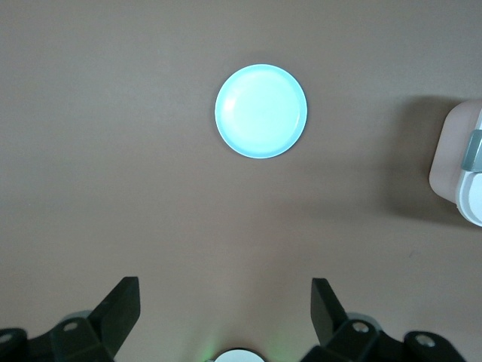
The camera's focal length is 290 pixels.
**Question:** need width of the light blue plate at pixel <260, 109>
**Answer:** About 19 centimetres.

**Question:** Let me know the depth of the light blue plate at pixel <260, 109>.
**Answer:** About 60 centimetres.

